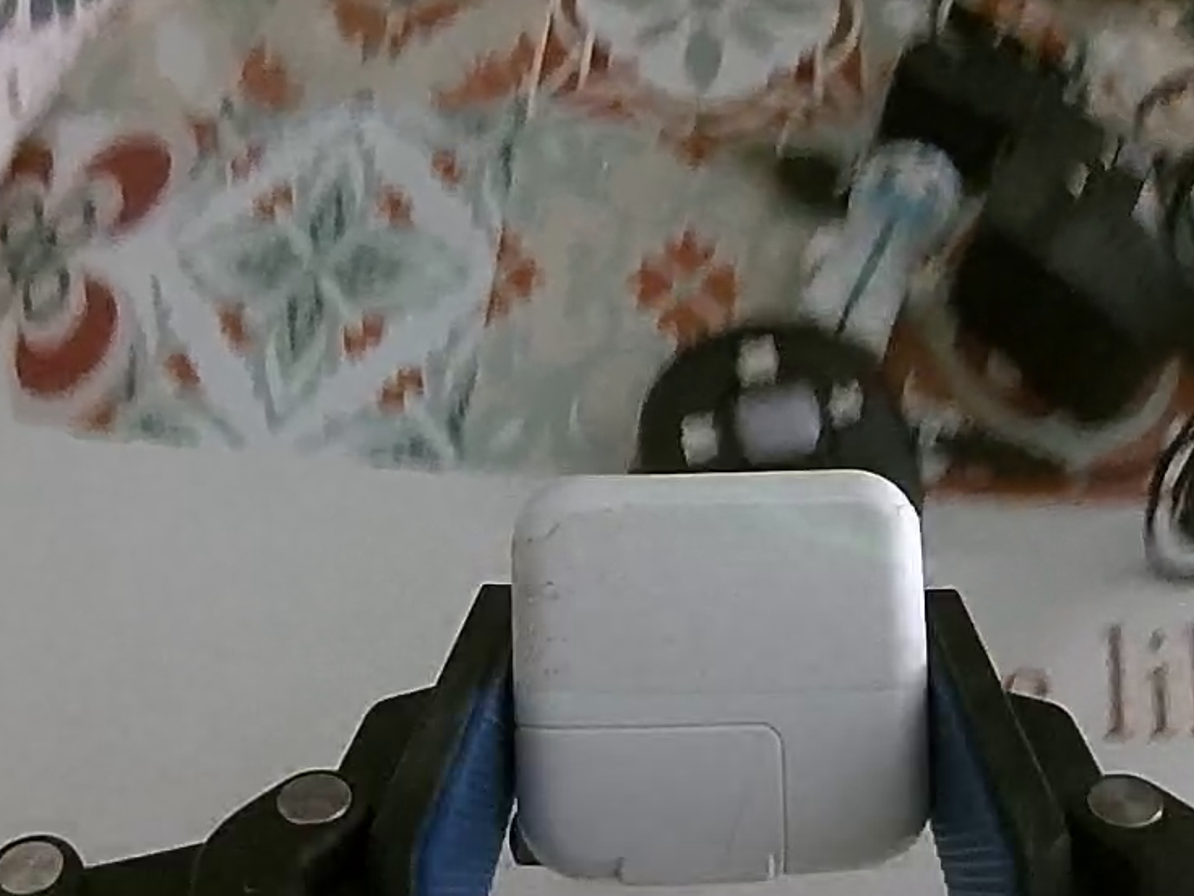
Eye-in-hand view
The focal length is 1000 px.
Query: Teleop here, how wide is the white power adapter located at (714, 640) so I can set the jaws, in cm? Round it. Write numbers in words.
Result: four centimetres
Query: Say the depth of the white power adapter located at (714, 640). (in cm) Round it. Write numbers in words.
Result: nine centimetres
